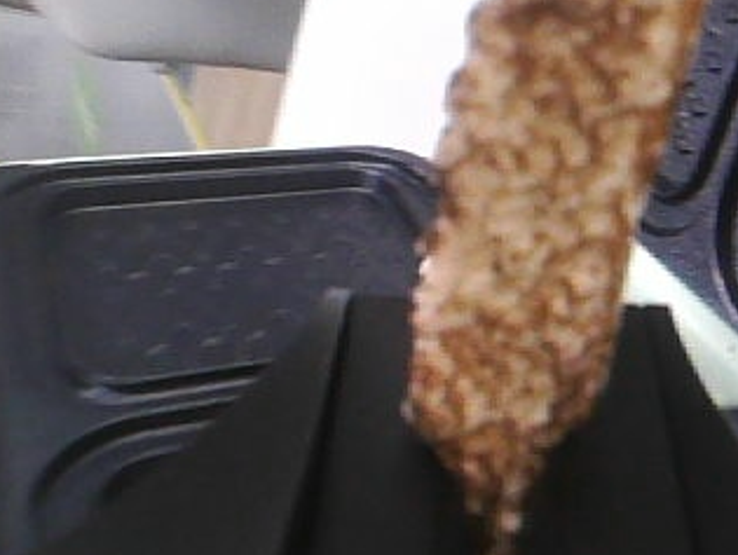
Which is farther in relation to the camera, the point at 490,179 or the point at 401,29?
the point at 401,29

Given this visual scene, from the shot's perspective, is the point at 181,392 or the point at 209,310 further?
the point at 209,310

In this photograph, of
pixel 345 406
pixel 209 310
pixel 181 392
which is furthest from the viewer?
pixel 209 310

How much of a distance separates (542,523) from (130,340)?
0.723 feet

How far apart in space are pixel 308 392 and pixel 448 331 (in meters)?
0.01

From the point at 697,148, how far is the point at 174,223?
5.96 inches

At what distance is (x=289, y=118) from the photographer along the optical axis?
74.6 centimetres

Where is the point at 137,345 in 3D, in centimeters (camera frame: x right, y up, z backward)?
(-5.5, -1.6, -29.1)

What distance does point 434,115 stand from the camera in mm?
563

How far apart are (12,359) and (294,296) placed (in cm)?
7.4

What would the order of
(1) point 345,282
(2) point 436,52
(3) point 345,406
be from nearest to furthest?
(3) point 345,406 < (1) point 345,282 < (2) point 436,52

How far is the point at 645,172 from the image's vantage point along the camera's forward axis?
0.273ft

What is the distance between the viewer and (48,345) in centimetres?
28.6

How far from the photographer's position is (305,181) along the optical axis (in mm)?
371

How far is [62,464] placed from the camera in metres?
0.25

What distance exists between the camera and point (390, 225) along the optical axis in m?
0.36

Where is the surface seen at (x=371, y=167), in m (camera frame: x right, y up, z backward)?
(0.001, 0.036, -0.382)

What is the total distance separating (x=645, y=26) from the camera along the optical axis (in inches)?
3.03

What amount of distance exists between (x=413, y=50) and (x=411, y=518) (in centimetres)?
52.2

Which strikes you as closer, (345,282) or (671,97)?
(671,97)

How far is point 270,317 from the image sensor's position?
12.23 inches

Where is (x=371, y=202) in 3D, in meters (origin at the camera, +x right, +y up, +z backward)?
(0.001, 0.024, -0.373)

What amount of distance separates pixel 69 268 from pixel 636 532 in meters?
0.26
